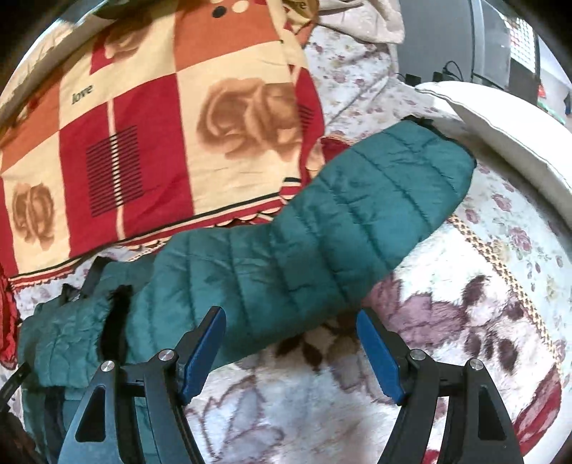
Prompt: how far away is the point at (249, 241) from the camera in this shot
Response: Around 24.3 cm

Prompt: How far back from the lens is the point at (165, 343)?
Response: Around 14.9 cm

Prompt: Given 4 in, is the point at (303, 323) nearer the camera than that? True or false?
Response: False

